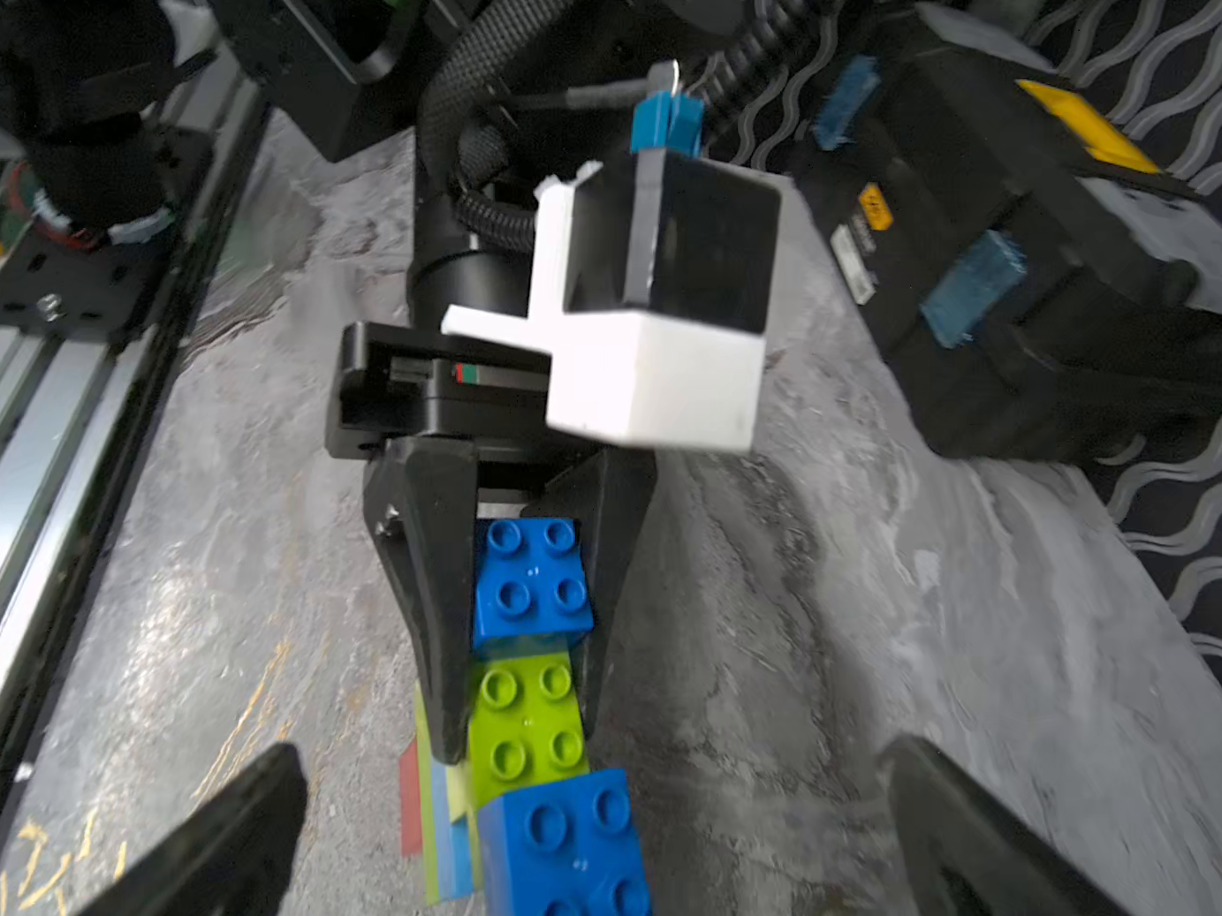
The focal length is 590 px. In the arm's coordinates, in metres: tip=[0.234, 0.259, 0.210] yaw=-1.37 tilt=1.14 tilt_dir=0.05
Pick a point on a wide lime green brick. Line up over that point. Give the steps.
Wide lime green brick: pixel (522, 728)
Spot straight below the gripper: (540, 820)
Offset right in the image ≈ -0.004 m
Offset up in the image ≈ 0.020 m
Image right, in the arm's axes = (cos(yaw), sin(yaw)) = (cos(-1.37), sin(-1.37)) = (0.199, -0.980)
Image up, in the arm's axes = (-sin(yaw), cos(yaw)) = (0.980, 0.199)
Move = offset right × image right + offset up × image up = -0.004 × (0.199, -0.980) + 0.020 × (0.980, 0.199) = (0.019, 0.008) m
Goal = tip + move = (0.234, 0.259) + (0.019, 0.008) = (0.253, 0.267) m
Distance to move = √(0.019² + 0.008²) = 0.021 m
Lined up to begin with (within 0.02 m)? 0.021 ≥ 0.02, so no
